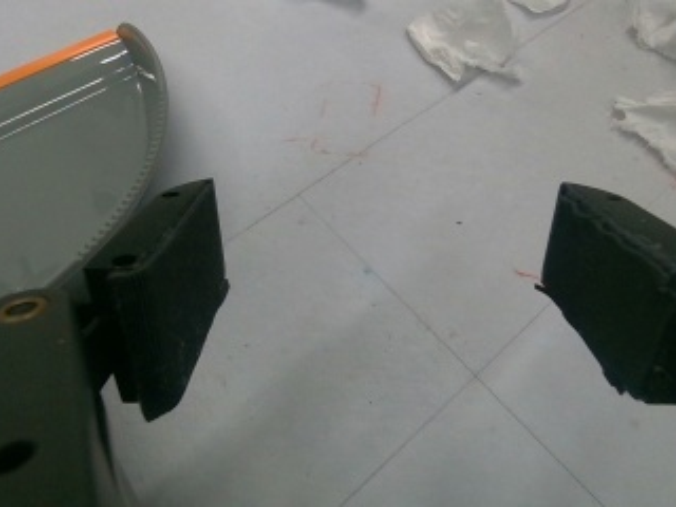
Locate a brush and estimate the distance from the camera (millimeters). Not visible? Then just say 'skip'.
skip
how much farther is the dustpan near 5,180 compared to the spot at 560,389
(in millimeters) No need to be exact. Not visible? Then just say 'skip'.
Subtracting the depth of the spot at 560,389 from that of the dustpan near 5,180 gives 51mm.
